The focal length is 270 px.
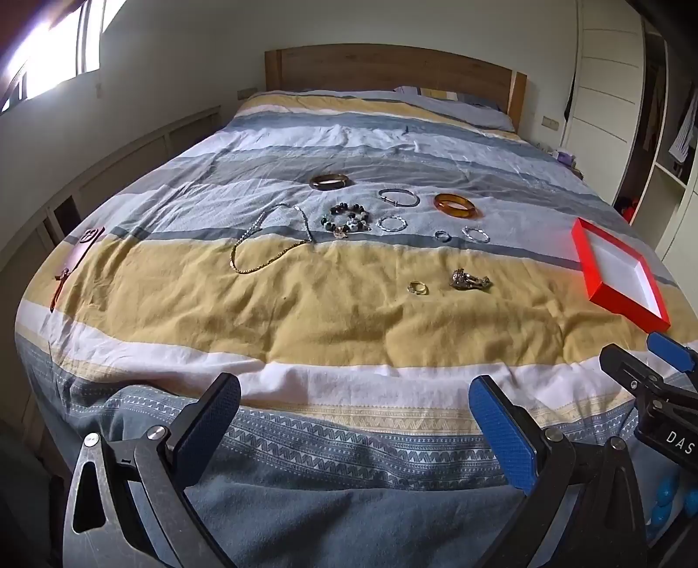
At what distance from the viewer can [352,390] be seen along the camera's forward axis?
195 mm

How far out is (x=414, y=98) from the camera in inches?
49.53

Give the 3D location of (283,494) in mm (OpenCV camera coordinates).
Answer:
(-42, 117, 125)

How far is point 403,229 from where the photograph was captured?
362mm

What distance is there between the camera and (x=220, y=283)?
0.277m

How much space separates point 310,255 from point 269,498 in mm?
251

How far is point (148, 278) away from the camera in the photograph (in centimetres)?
28.4

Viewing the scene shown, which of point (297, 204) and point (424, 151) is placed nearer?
point (297, 204)

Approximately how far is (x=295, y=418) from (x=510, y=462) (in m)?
0.146

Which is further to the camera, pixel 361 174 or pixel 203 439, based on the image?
pixel 361 174

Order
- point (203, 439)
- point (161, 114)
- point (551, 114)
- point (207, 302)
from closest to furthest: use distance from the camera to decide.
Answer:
point (203, 439) < point (207, 302) < point (161, 114) < point (551, 114)

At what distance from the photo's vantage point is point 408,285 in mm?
283

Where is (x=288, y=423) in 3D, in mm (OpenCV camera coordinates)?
(-46, 86, 168)

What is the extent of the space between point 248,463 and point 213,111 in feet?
7.648

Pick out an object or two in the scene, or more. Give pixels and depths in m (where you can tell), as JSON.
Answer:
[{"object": "beaded bracelet", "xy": [346, 220]}, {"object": "bed", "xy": [331, 323], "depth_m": 0.243}, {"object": "long chain necklace", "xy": [271, 244]}, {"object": "smaller ring", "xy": [442, 236]}, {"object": "thin silver bangle", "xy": [398, 196]}, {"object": "amber bangle", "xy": [455, 205]}]

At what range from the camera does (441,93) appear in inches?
52.57

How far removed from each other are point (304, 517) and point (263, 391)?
0.106 metres

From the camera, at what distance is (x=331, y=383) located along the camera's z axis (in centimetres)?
20.0
